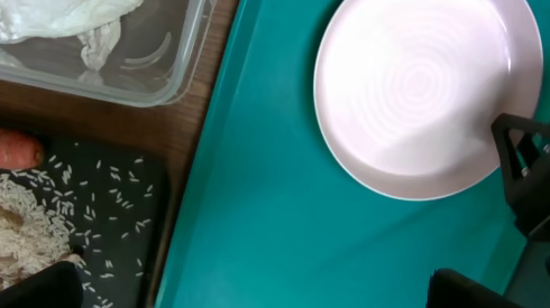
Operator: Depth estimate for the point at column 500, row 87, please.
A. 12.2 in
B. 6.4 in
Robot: A. 12.2 in
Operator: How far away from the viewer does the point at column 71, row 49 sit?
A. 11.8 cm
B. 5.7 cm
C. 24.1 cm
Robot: C. 24.1 cm
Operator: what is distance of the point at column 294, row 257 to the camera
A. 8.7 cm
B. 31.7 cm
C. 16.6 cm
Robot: B. 31.7 cm
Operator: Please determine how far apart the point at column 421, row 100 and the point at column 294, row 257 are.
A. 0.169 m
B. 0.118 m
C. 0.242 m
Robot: A. 0.169 m
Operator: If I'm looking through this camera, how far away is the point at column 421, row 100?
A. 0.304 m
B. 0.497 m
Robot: A. 0.304 m
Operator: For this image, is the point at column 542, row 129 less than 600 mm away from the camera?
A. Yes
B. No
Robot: A. Yes
